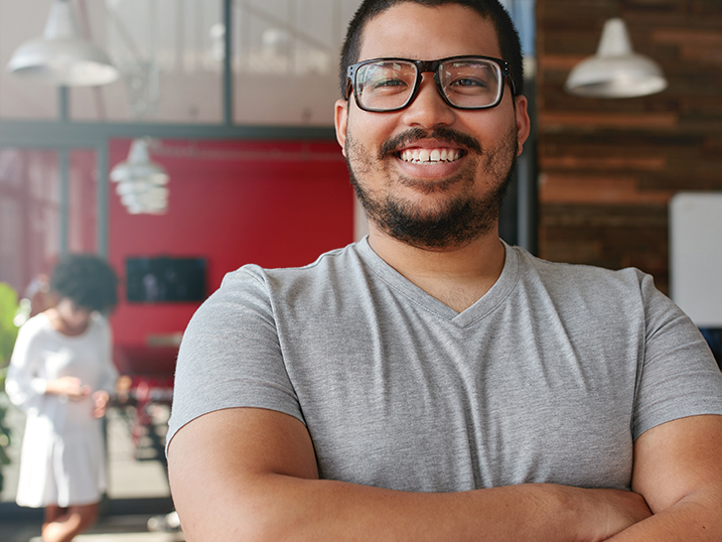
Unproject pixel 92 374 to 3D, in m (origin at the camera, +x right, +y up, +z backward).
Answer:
(-1.31, -0.50, -3.38)

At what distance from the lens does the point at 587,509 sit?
2.95 feet

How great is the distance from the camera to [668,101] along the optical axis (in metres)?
4.65

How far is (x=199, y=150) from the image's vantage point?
530 cm

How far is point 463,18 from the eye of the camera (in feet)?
3.56

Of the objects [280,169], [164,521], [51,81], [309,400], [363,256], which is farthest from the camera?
[280,169]

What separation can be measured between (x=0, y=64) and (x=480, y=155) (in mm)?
4438

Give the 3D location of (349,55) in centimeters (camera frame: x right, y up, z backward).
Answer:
(-2, 37, -118)

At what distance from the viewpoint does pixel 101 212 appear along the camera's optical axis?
4.60 m

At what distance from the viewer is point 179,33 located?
4621 mm

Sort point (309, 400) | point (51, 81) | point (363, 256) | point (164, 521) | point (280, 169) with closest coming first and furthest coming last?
point (309, 400) < point (363, 256) < point (51, 81) < point (164, 521) < point (280, 169)

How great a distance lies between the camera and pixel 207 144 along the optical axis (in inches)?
199

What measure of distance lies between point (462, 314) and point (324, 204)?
5559mm

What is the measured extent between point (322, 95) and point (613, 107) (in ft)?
6.43

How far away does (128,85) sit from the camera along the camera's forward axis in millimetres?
4552

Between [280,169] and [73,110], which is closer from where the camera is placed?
[73,110]

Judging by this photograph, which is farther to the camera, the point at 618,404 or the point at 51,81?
the point at 51,81

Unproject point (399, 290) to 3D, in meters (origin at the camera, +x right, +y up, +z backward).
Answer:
(0.06, -0.03, -1.07)

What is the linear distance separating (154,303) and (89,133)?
5.10 ft

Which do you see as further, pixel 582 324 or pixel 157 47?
pixel 157 47

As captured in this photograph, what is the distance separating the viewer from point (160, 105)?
4.58 metres

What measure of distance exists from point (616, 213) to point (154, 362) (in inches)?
137

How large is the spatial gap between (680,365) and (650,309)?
103 mm
